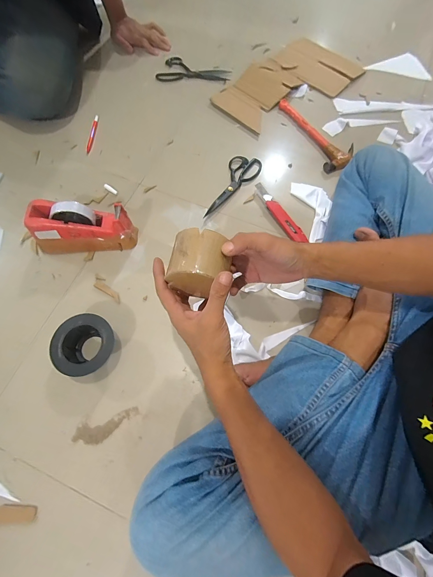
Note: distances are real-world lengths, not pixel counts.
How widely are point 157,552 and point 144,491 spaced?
60 mm

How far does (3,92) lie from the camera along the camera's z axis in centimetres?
66.4

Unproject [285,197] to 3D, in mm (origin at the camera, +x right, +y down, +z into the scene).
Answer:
(169, -222, 669)

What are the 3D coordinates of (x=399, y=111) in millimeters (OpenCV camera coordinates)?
(526, -510, 786)

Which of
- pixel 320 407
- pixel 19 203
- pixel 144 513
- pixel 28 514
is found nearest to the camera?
pixel 144 513

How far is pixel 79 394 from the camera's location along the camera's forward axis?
0.50m

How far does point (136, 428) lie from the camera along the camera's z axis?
0.48 m

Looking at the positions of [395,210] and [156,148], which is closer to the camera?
[395,210]

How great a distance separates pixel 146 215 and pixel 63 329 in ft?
1.02

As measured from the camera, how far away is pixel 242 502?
0.32 m

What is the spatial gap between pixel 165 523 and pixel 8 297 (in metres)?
0.53

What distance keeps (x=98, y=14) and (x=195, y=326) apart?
1175 mm

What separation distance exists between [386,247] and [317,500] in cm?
30.9

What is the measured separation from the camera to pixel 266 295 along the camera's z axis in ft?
1.89

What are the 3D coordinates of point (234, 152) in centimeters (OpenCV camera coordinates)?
(5.0, -37.2, 75.0)

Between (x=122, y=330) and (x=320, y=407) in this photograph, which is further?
(x=122, y=330)

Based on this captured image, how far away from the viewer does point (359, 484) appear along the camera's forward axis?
1.104ft

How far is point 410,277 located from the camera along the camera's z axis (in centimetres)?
36.5

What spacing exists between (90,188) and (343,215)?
59.3cm

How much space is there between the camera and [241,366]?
0.46 metres

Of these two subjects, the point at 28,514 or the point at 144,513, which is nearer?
the point at 144,513

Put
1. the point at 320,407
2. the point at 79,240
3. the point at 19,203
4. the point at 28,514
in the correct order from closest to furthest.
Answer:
1. the point at 320,407
2. the point at 28,514
3. the point at 79,240
4. the point at 19,203

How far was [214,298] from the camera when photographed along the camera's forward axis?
333 millimetres
